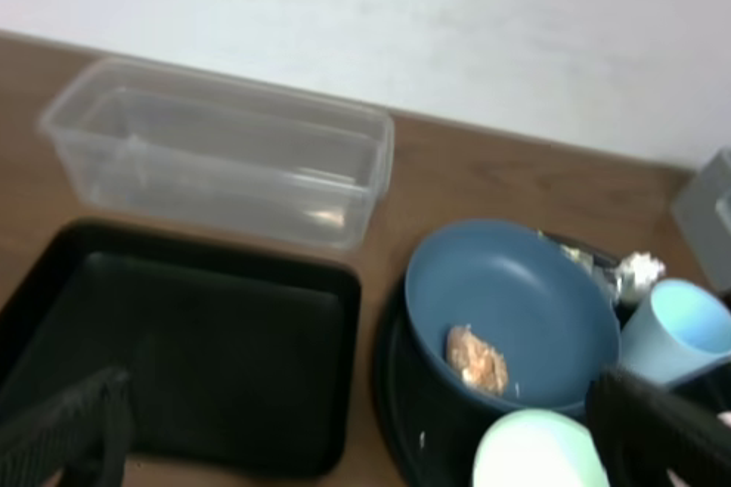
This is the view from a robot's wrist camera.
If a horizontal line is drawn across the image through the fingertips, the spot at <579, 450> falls below it.
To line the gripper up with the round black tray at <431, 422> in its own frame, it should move 0.054 m to the right and 0.250 m down.
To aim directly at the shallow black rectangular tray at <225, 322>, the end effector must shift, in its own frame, down.
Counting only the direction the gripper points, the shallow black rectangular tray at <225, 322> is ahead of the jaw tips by 0.272 m.
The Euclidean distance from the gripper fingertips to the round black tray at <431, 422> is 0.331 m.
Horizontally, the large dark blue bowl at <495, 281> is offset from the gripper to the right.
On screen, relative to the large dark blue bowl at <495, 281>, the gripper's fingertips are lower.
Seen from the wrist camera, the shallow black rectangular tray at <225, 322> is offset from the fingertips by 0.125 m to the left.
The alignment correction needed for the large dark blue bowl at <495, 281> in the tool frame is 0.135 m to the right and 0.205 m down.
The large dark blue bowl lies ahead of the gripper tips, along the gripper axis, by 0.355 m.
